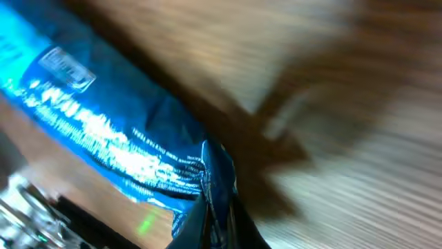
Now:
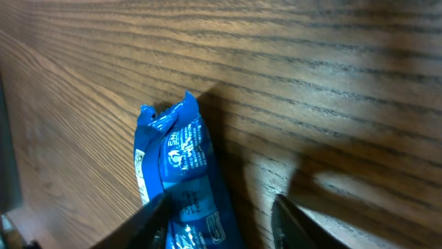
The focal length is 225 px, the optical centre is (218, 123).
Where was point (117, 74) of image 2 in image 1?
out of view
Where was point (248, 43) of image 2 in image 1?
out of view
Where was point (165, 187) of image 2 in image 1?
moved
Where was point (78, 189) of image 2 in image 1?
hidden
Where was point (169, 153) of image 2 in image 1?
out of view
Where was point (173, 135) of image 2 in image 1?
out of view
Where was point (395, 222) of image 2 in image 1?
out of view
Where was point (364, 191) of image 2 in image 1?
out of view
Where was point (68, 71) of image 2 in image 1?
out of view
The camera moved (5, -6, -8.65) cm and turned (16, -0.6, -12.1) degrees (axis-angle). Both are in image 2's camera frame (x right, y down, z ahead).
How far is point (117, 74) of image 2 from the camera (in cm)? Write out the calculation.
Match in image 1: out of view, so can't triangulate
Depth ≈ 15.3 cm
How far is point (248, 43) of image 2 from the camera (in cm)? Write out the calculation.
Match in image 1: out of view, so can't triangulate
Depth ≈ 9.6 cm
